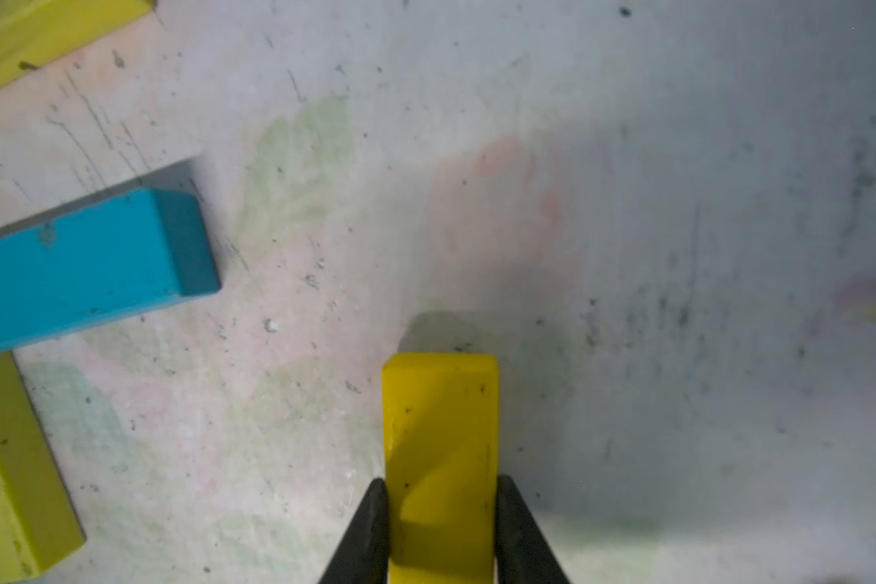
Q1. The yellow plank at (439, 430), left or right of the fingertips, and how much? Roughly is fine. Write numbers in words.
A1. Right by one millimetre.

Q2. does the gripper need to shift left to line up with the teal plank at (78, 268)
Write 1 for yes and 0 for no.
A2. 1

Q3. find the forward offset of the teal plank at (78, 268) from the fingertips along the gripper's axis
Roughly is fine. Write numbers in words.
A3. Twenty-seven millimetres.

